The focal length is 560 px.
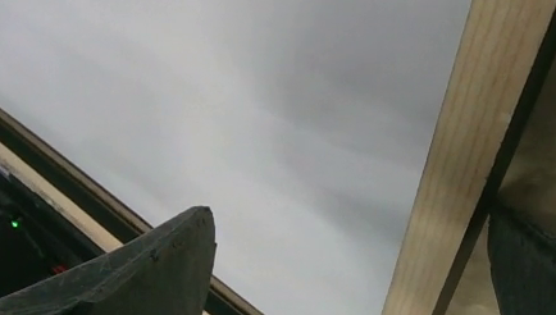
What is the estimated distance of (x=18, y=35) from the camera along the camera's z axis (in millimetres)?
288

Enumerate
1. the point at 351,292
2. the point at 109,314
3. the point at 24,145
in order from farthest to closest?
the point at 24,145 > the point at 351,292 > the point at 109,314

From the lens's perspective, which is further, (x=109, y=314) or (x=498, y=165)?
(x=498, y=165)

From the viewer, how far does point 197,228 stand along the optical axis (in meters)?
0.14

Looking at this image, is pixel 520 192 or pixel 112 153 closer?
pixel 520 192

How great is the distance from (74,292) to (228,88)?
112 millimetres

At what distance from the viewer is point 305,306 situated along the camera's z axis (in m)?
0.23

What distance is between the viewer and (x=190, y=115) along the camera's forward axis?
0.722ft

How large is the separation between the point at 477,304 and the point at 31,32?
0.23m

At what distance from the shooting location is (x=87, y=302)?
86mm

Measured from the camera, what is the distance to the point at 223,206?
0.24 meters

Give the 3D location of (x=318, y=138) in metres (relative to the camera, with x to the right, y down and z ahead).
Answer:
(0.013, -0.006, 0.175)

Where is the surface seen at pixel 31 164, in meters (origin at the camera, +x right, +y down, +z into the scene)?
(-0.142, 0.003, 0.348)

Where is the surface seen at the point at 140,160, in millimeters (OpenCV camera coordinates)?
(-63, 1, 269)

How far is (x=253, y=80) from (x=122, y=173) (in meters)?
0.13

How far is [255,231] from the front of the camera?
231 mm

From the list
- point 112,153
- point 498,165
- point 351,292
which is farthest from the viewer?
point 112,153

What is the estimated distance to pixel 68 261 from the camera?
0.45 m

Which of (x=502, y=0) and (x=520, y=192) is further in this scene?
(x=520, y=192)

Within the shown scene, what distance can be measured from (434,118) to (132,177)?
0.18 meters

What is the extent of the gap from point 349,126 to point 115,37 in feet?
0.37

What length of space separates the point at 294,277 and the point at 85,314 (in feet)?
0.50

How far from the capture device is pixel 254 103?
188mm
